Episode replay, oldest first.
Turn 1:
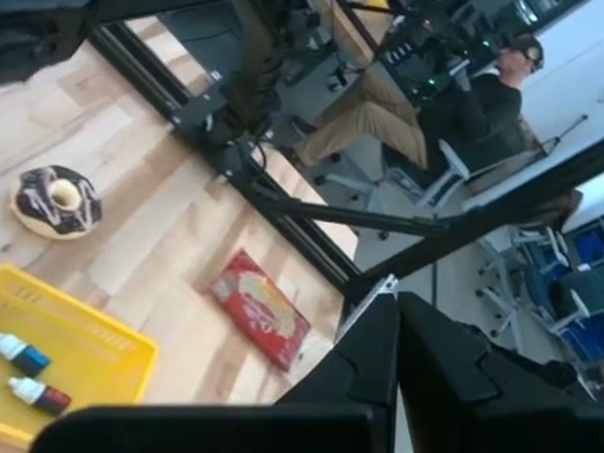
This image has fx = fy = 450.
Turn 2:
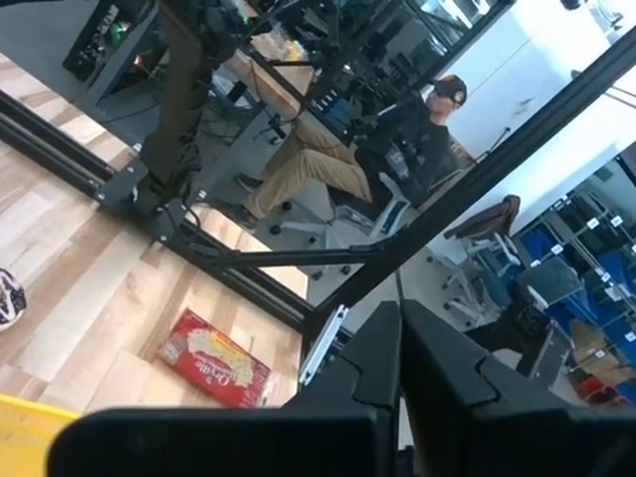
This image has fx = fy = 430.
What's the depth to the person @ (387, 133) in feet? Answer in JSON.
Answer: {"answer_ft": 8.2}
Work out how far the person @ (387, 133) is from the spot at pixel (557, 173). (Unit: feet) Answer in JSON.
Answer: {"answer_ft": 8.7}
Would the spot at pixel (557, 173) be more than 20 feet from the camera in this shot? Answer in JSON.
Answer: {"answer": false}
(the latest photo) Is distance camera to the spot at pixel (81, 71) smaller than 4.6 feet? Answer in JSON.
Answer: {"answer": false}
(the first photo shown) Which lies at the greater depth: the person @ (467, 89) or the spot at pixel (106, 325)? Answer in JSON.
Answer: {"answer": "person @ (467, 89)"}
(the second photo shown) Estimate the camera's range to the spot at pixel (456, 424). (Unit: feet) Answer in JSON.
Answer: {"answer_ft": 0.2}
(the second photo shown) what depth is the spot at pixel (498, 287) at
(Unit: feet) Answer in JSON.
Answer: {"answer_ft": 13.2}
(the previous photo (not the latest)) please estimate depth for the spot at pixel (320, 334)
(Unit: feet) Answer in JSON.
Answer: {"answer_ft": 2.4}
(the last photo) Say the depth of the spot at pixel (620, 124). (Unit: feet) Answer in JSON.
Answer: {"answer_ft": 12.8}
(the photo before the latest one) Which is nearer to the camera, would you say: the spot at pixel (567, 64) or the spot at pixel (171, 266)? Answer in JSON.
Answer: {"answer": "spot at pixel (171, 266)"}
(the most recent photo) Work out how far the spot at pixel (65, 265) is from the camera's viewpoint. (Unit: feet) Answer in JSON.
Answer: {"answer_ft": 1.9}
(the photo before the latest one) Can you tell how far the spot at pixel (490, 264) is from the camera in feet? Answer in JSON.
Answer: {"answer_ft": 14.6}
